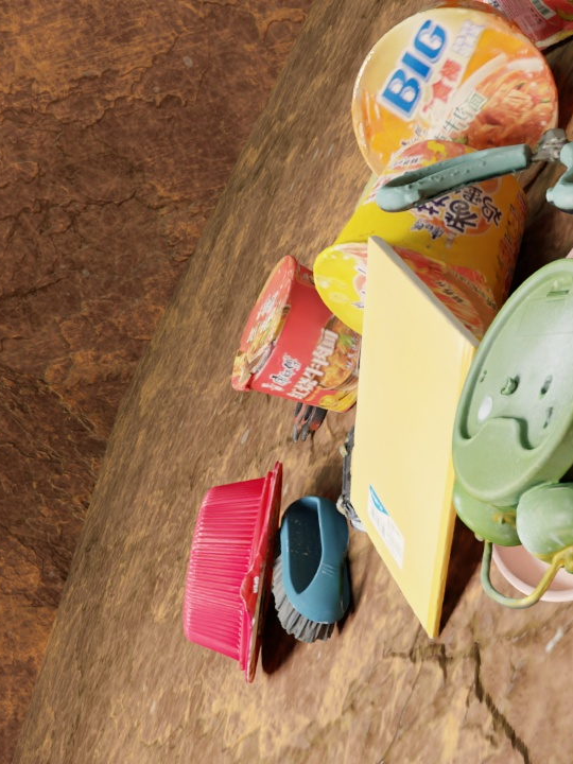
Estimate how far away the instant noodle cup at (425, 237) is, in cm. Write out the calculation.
Edge pixels: (316, 255), (517, 255)
Physical size parallel to the image plane ≈ 14.1 cm
Size in pixels = 517 - 316 = 201 px
Focal length ≈ 970 px
Distance = focal length · physical size / size in pixels = 970 · 14.1 / 201 = 68.0 cm
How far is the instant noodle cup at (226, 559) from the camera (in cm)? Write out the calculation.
Edge pixels: (280, 463), (248, 681)
Physical size parallel to the image plane ≈ 19.4 cm
Size in pixels = √((280 - 248)² + (681 - 463)²) = 220 px
Distance = focal length · physical size / size in pixels = 970 · 19.4 / 220 = 85.5 cm
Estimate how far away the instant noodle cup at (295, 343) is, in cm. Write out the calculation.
Edge pixels: (294, 257), (264, 393)
Physical size parallel to the image plane ≈ 13.5 cm
Size in pixels = √((294 - 264)² + (393 - 257)²) = 139 px
Distance = focal length · physical size / size in pixels = 970 · 13.5 / 139 = 94.2 cm
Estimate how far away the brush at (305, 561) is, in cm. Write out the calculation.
Edge pixels: (309, 496), (308, 643)
Physical size parallel to the image plane ≈ 11.7 cm
Size in pixels = √((309 - 308)² + (643 - 496)²) = 147 px
Distance = focal length · physical size / size in pixels = 970 · 11.7 / 147 = 77.2 cm
